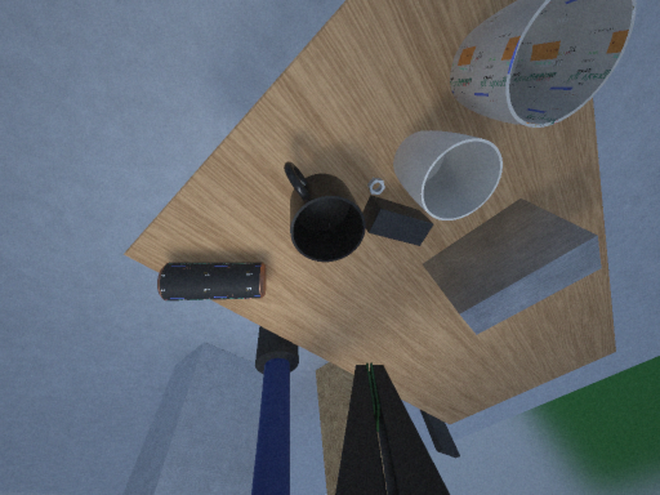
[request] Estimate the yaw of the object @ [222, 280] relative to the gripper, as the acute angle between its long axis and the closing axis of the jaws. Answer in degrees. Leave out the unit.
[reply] 9
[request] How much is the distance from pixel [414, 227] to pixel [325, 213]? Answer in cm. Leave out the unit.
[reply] 12.2
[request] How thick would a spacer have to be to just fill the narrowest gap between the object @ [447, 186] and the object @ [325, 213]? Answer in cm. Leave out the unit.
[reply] 5.8
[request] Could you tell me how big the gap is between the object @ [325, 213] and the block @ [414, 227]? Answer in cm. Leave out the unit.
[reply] 1.9
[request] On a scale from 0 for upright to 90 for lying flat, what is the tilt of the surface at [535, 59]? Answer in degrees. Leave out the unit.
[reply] 10
